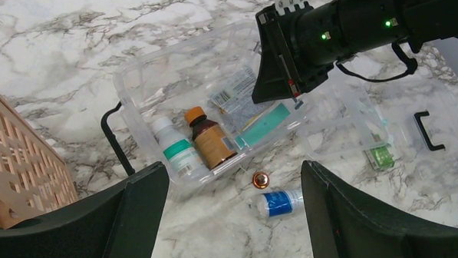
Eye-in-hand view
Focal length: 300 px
Could you check whether the gripper is right or left of the brown bottle at column 213, row 145 in this image? Right
Assuming the gripper stays put, which way should the white bottle at column 182, row 157 be moved to align with it? Answer left or right. Right
